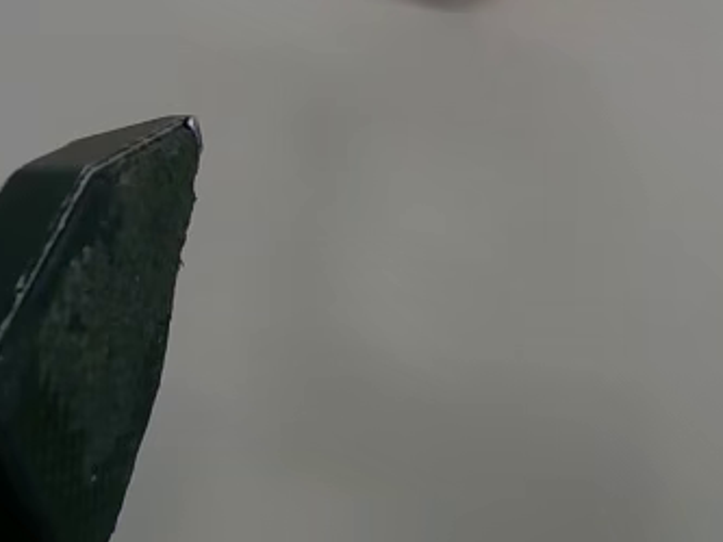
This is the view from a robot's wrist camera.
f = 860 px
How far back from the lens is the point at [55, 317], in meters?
Approximately 0.066 meters.
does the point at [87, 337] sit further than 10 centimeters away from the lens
no
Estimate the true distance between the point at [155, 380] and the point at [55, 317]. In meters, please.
Close to 0.021 meters.
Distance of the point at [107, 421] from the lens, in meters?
0.075 meters, roughly.
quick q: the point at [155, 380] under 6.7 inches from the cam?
yes
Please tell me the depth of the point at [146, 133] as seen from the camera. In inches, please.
3.5 inches.
